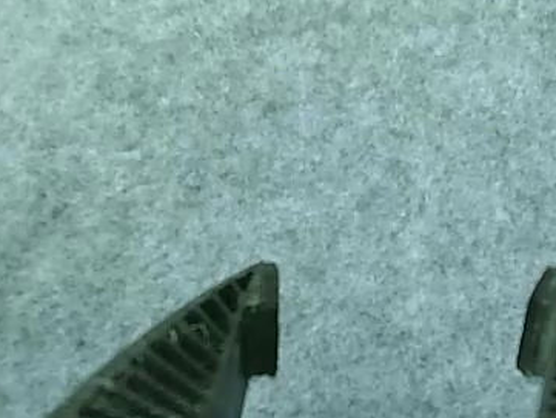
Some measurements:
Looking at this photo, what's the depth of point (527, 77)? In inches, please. 6.7 in
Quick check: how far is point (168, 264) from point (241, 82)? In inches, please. 1.8 in
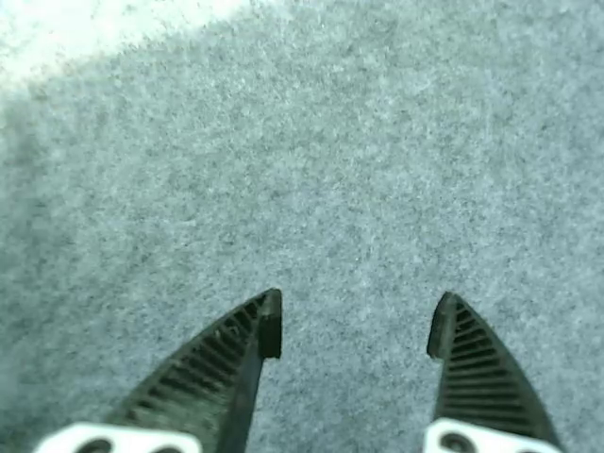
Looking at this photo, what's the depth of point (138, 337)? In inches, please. 5.3 in
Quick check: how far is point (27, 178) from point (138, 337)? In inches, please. 2.5 in
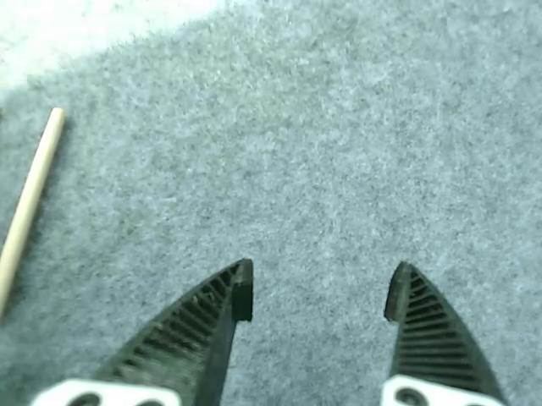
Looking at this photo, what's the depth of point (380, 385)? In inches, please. 5.6 in
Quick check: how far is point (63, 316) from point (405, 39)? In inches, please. 7.2 in
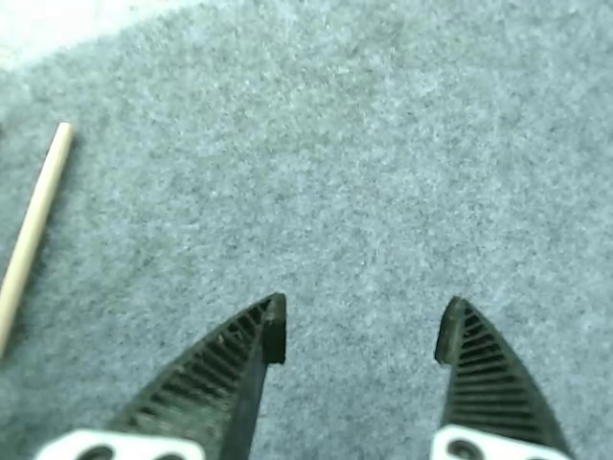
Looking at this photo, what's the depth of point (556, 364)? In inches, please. 6.1 in
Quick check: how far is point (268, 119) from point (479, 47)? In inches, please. 3.8 in
